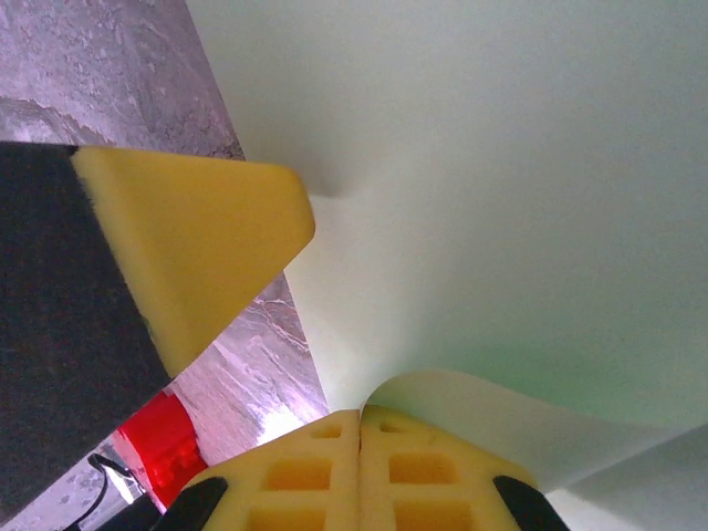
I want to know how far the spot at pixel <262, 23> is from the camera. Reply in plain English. Along the camera's viewing axis, the spot at pixel <262, 23> is 86 millimeters out.
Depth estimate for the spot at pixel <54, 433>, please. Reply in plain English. The distance between the lens and the spot at pixel <54, 433> is 60 millimeters.
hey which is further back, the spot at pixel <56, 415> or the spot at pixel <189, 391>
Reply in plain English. Seen from the camera, of the spot at pixel <56, 415> and the spot at pixel <189, 391> the further one is the spot at pixel <189, 391>.
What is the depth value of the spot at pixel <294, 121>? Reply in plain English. The depth of the spot at pixel <294, 121> is 91 millimeters.
